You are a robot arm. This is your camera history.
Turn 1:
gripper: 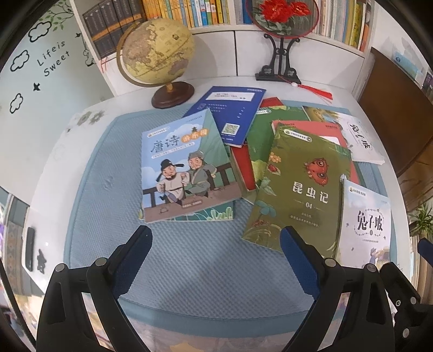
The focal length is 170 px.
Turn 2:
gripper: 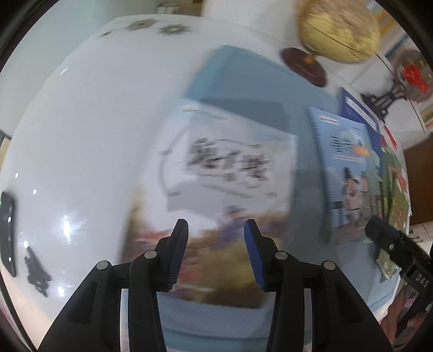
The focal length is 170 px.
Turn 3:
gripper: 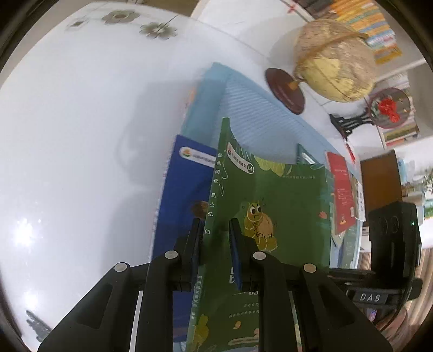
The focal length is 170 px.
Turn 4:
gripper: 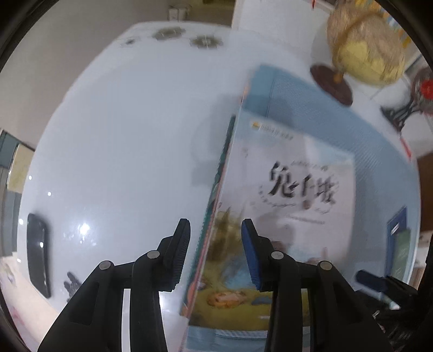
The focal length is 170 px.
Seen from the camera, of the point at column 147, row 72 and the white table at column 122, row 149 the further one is the point at column 147, row 72.
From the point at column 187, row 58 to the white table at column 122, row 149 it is 21.3 cm.
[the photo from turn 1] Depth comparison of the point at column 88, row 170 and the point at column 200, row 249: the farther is the point at column 88, row 170.
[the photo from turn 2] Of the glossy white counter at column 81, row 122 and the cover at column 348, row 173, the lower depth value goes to the glossy white counter.
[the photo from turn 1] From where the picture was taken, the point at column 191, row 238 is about 23.8 cm away.
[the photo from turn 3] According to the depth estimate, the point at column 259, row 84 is 28.0 cm from the camera.
